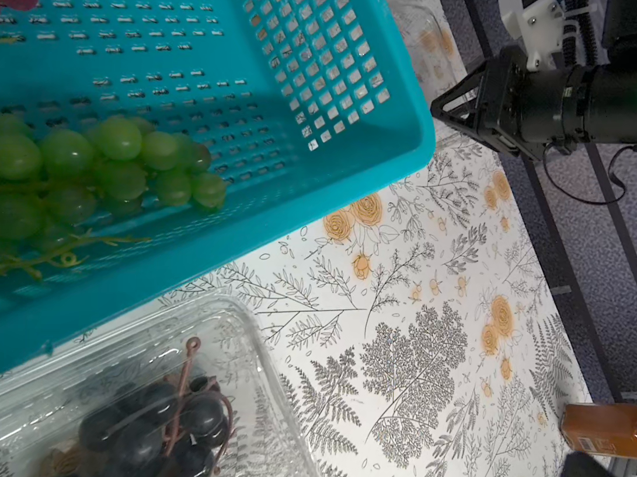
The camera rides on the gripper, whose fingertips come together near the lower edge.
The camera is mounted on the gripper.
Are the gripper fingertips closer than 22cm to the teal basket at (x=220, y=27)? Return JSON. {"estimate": false}
